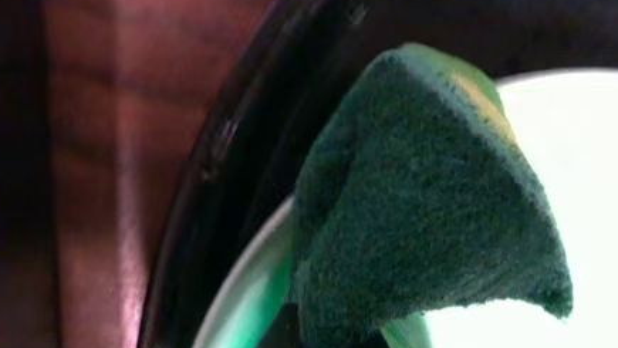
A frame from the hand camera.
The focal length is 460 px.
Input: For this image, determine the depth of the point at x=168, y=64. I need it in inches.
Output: The point at x=168, y=64 sits about 4.3in away.
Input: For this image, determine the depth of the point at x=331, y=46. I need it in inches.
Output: The point at x=331, y=46 sits about 4.3in away.
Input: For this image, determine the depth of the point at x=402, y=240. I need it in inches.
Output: The point at x=402, y=240 sits about 3.5in away.
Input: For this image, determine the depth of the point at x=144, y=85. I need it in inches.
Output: The point at x=144, y=85 sits about 4.3in away.
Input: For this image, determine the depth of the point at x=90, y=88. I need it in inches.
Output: The point at x=90, y=88 sits about 4.2in away.
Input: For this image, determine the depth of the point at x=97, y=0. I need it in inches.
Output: The point at x=97, y=0 sits about 4.1in away.
